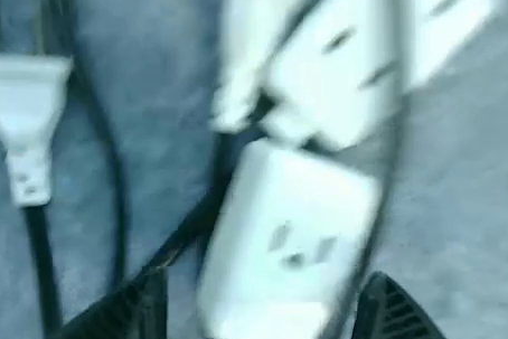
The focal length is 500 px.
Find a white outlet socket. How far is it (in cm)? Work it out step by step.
Pixel: (285, 245)
Edges: (210, 238), (344, 287)
Size in the image = sqrt((344 - 210)**2 + (287 - 238)**2) = 143 px
True size ~ 3.4 cm
Depth = focal length * true size / size in the image = 500 * 3.4 / 143 = 11.9 cm
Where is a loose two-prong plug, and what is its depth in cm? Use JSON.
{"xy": [17, 100], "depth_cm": 12.4}
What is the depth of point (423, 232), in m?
0.137
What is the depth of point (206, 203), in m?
0.133
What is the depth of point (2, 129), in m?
0.126
